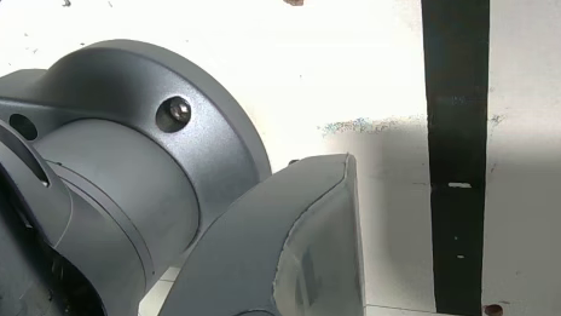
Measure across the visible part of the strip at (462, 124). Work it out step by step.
Real size ≈ 1.9 cm
Edges: (428, 124), (486, 124)
Size in pixels = 486 - 428 = 58 px
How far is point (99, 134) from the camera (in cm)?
16.1
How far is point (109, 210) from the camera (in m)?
0.15
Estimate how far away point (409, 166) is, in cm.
17.5
